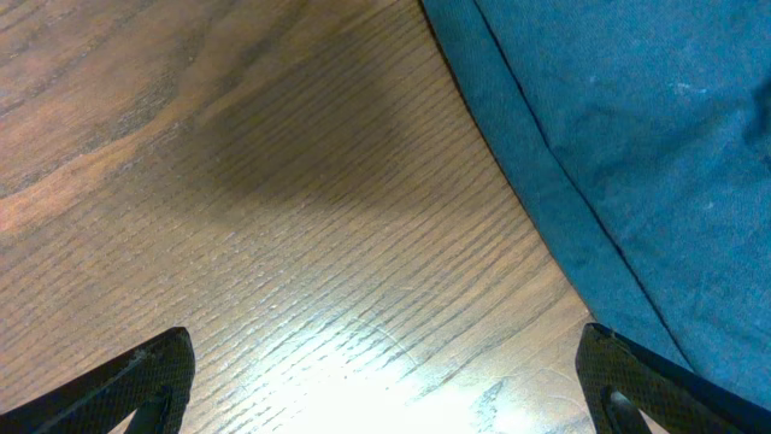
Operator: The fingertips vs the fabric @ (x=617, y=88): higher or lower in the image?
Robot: lower
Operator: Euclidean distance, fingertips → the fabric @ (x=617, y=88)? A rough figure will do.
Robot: ~17 cm
